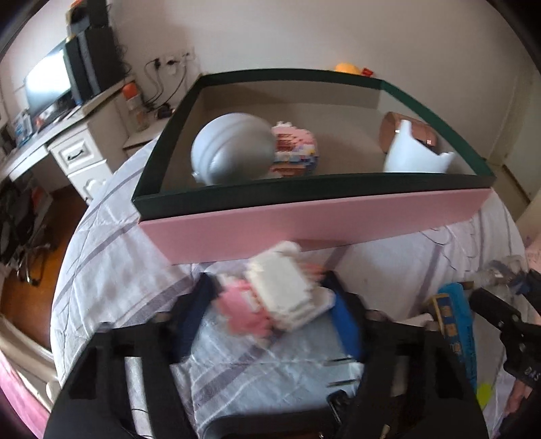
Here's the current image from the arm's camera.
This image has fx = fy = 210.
**Question:** Depth to the grey ball located at (x=233, y=152), please. [centimetres]
**Answer:** 9.4 cm

**Question:** Tell me: the surface at (x=116, y=113) or the surface at (x=354, y=218), which is nearer the camera?
**Answer:** the surface at (x=354, y=218)

**Question:** distance from camera to the white holder located at (x=412, y=152)? [centimetres]
**Answer:** 12.0 cm

**Question:** I need to know which is nearer the camera, the surface at (x=252, y=358) or the surface at (x=349, y=161).
**Answer:** the surface at (x=252, y=358)

